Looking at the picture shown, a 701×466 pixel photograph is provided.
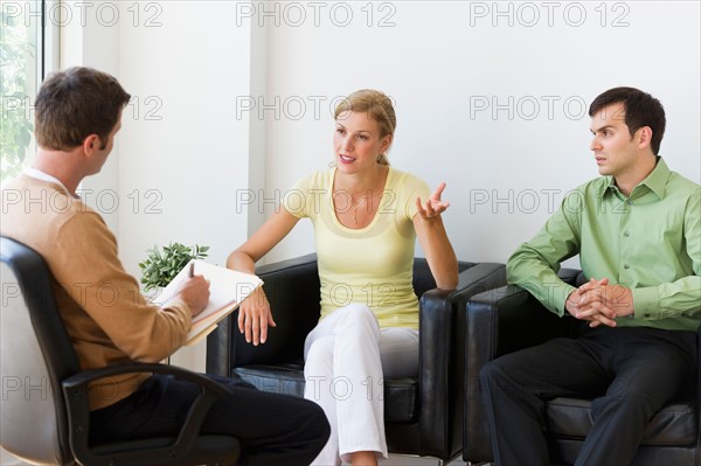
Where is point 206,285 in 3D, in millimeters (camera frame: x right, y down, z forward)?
(-350, 128, 2367)

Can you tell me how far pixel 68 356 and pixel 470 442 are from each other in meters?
1.42

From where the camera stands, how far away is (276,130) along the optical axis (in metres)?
4.20

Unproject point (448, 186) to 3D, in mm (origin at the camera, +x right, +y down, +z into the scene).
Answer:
(396, -189, 3953)

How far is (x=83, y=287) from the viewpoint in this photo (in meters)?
2.01

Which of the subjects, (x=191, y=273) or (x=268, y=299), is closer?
(x=191, y=273)

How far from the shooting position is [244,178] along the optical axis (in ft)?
13.3

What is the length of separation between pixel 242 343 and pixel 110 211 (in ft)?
4.10

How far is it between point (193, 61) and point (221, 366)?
4.76 feet

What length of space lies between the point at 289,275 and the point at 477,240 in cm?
86

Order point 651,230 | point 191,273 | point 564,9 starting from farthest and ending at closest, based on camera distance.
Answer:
point 564,9
point 651,230
point 191,273

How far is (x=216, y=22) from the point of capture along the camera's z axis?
13.2ft

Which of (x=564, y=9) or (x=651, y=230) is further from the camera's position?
(x=564, y=9)

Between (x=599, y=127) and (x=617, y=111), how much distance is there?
3.0 inches

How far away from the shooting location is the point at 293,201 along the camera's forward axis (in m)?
3.48

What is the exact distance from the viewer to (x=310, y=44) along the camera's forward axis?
4.11 meters

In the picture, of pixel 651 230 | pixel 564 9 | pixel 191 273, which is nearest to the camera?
pixel 191 273

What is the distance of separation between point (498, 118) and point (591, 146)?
678mm

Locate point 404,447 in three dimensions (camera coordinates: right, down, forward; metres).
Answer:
(0.17, 0.68, 3.07)

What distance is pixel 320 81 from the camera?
4102 mm

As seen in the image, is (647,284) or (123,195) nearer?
(647,284)

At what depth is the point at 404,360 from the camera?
10.3 ft

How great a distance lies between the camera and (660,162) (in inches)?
125
